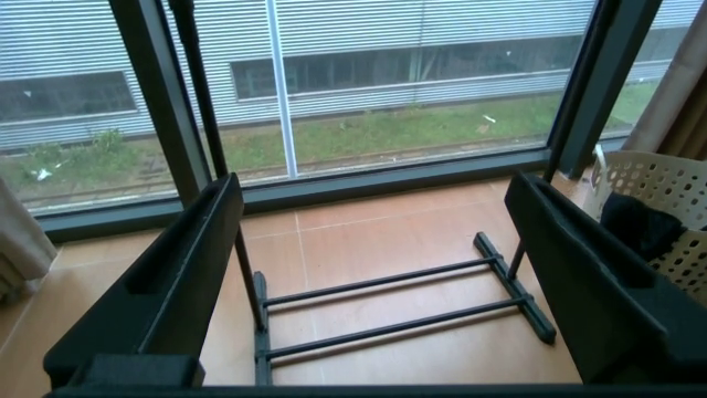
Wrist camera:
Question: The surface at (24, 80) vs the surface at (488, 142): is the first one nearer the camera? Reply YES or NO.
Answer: YES.

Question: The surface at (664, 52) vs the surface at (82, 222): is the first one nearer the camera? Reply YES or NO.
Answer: NO.

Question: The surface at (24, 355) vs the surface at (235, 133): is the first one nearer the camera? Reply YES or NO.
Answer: YES.

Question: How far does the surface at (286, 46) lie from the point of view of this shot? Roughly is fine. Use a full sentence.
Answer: The surface at (286, 46) appears at a camera distance of 1183 millimetres.

